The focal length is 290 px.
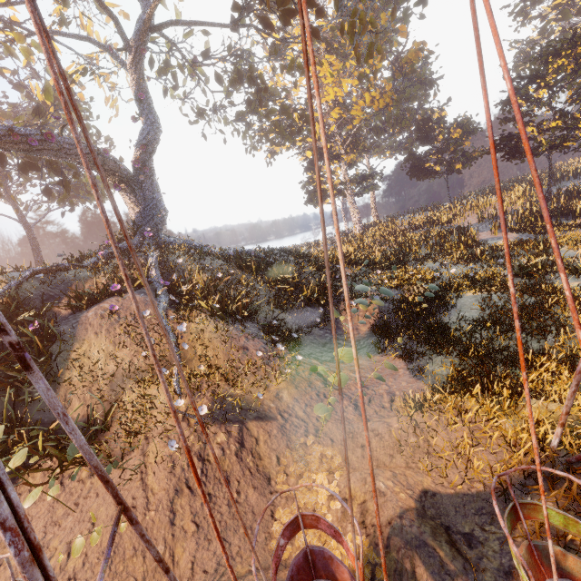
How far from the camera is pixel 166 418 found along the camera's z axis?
21.6ft

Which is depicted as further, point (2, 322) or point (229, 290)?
point (229, 290)

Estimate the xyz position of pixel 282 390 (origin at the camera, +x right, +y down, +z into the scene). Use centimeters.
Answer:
(-21, 268, 777)

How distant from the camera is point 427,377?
28.3ft

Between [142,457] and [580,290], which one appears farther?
[580,290]

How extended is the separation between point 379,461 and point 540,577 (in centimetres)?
293

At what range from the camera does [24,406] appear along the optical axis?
7707 mm

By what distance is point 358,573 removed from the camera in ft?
9.83

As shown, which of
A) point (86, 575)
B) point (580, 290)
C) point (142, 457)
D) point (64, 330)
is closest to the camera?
point (86, 575)

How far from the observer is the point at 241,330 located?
9273mm

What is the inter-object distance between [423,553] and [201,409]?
4639 mm

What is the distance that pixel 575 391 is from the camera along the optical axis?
165 inches

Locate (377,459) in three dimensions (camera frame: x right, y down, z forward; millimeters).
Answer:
(1805, 3524, 6047)

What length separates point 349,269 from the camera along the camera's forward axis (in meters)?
18.2

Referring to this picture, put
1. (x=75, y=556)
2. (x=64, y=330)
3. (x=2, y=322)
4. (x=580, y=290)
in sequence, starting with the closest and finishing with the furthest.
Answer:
(x=2, y=322)
(x=75, y=556)
(x=64, y=330)
(x=580, y=290)

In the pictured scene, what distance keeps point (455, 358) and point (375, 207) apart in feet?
130

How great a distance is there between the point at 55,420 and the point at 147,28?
59.4 feet

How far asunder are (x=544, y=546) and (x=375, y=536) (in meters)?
2.09

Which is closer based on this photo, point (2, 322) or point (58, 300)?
point (2, 322)

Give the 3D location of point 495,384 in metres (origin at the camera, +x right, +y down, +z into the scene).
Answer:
(4.60, 2.11, 6.53)

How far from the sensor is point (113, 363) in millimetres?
8469

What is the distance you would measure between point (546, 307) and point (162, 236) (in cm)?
1697

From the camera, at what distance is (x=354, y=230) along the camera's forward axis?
1510 inches
